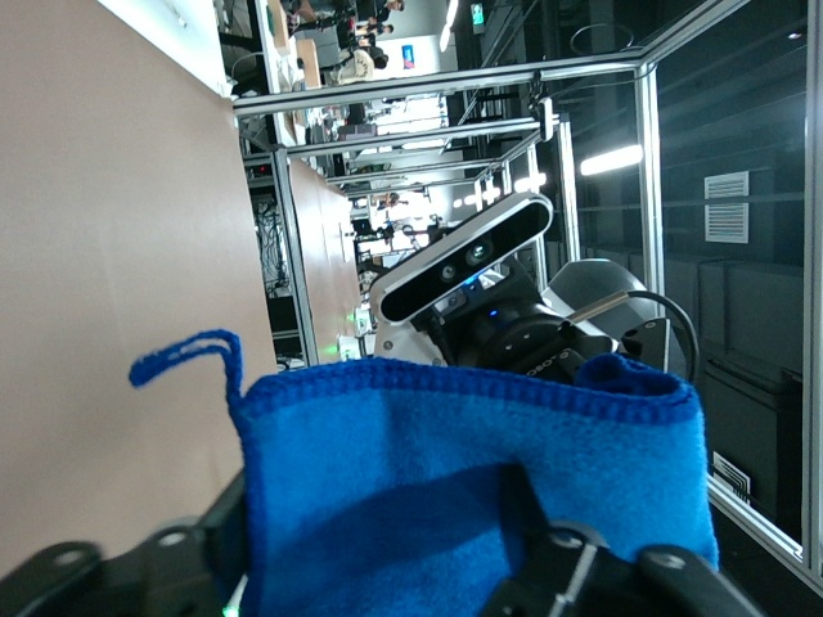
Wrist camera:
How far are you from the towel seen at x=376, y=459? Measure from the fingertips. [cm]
3.0 cm.
